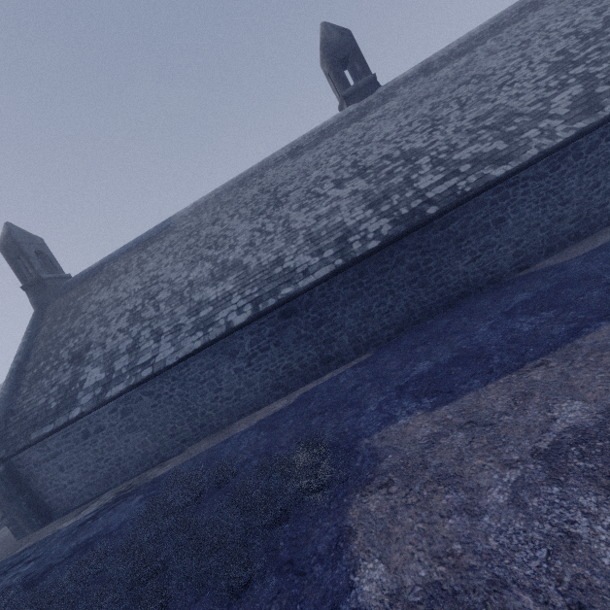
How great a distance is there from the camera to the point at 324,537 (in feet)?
14.2

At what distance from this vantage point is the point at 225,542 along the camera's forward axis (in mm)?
4771

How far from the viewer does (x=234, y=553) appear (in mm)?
4689

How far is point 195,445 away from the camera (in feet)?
34.7

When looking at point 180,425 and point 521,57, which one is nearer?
point 180,425

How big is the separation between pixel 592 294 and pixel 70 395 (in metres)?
15.7

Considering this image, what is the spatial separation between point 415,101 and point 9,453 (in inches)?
821

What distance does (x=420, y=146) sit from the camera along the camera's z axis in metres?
11.5

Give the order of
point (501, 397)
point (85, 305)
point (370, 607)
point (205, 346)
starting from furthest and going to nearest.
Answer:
point (85, 305)
point (205, 346)
point (501, 397)
point (370, 607)

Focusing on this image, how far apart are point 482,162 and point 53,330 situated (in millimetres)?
18617

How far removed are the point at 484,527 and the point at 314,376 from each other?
23.4 ft

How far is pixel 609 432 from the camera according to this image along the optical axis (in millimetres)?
3608

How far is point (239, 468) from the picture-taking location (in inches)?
271

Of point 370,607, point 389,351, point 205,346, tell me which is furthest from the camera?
point 205,346

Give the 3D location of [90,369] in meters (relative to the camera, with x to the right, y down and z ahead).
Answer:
(-8.10, 2.44, 11.68)

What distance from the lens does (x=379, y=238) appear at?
9621 millimetres

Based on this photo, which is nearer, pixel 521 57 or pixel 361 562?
pixel 361 562

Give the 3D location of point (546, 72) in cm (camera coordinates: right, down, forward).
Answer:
(843, -813, 1096)

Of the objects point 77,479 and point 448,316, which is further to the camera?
point 77,479

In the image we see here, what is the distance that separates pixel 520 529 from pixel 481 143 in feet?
35.9

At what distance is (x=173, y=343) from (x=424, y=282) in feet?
28.2

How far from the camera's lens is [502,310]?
7.89 meters

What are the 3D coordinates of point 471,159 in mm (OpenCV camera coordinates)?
(5294, -4619, 9945)
